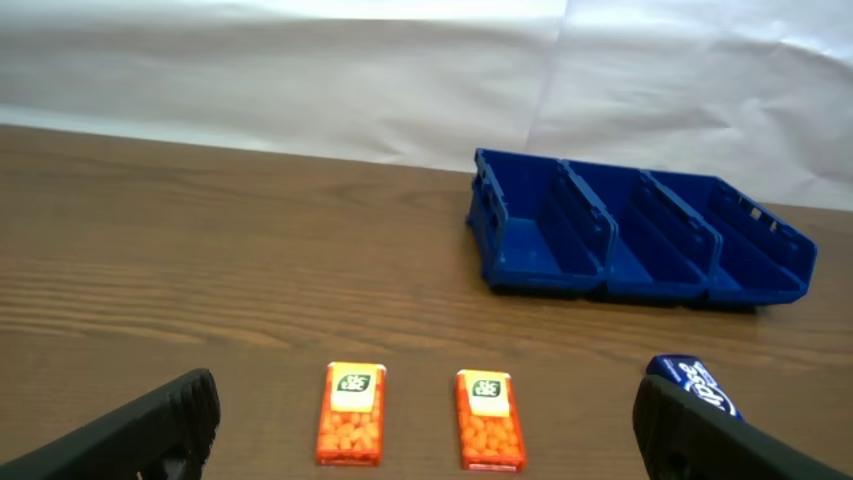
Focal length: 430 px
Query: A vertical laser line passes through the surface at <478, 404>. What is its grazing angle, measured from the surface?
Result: 86°
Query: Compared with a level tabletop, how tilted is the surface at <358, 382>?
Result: 5°
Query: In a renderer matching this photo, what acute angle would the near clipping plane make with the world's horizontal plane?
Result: 58°
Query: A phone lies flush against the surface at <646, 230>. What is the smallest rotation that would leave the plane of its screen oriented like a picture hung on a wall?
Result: 1°
